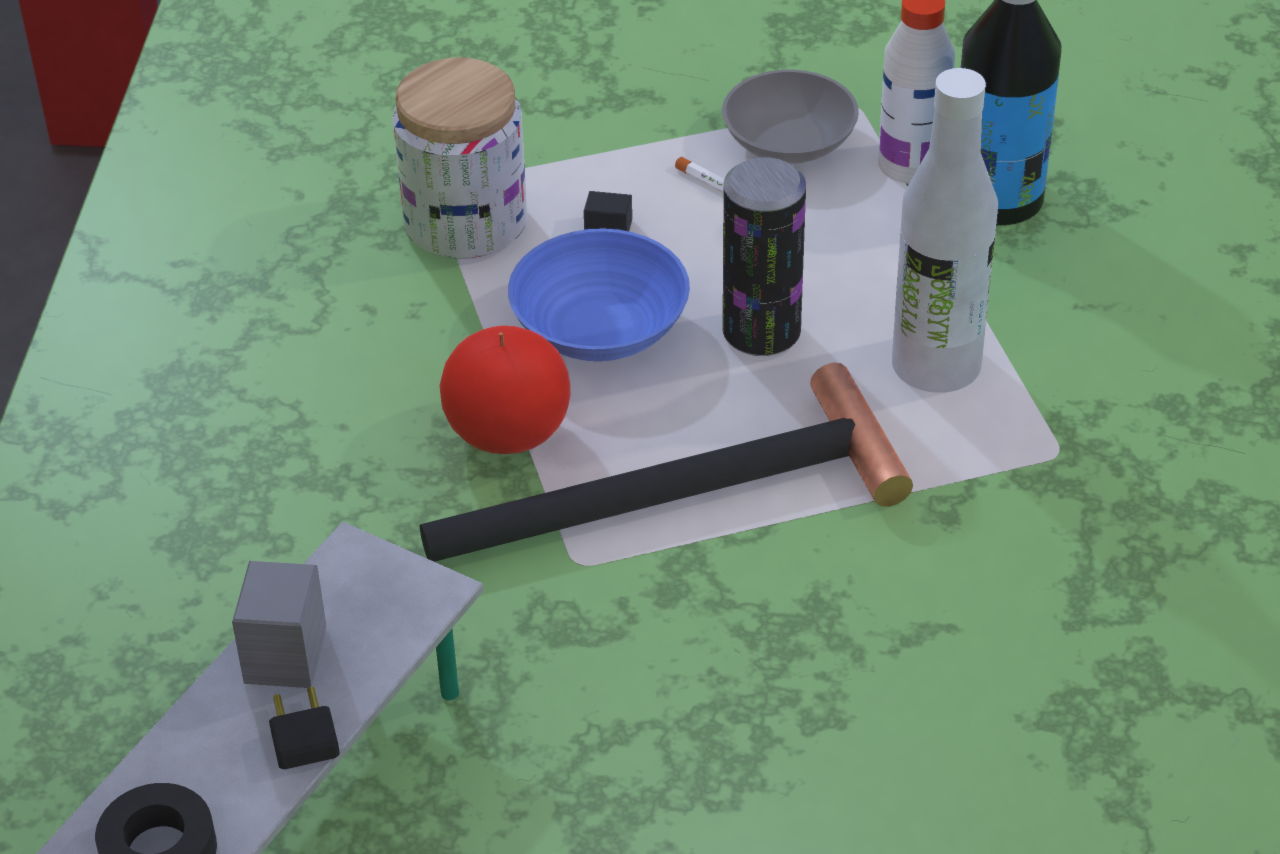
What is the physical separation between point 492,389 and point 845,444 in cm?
22.8

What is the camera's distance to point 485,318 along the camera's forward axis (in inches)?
70.03

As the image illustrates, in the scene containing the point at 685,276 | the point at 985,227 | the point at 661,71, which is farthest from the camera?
the point at 661,71

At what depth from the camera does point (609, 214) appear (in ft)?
5.973

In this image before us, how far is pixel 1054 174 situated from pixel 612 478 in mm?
456

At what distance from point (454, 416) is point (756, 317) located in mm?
216

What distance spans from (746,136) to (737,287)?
0.233 m

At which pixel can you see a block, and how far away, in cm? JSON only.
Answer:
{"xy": [608, 211], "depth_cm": 182.1}

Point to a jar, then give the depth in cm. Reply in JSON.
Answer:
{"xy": [460, 158], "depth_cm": 175.4}

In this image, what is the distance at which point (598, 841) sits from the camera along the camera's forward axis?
4.802 ft

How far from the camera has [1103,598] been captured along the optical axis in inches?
62.50

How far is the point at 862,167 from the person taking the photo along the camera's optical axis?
74.36 inches

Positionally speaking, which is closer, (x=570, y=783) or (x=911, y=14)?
(x=570, y=783)

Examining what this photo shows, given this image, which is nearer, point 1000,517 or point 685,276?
point 1000,517

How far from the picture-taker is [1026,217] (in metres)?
1.842

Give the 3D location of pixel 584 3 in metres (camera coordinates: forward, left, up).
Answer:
(2.041, 0.044, 0.332)

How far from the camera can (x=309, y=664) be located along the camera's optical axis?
1.438 metres

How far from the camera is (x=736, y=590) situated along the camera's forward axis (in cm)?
159.7

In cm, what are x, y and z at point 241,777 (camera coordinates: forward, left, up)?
(140.6, 21.5, -18.9)
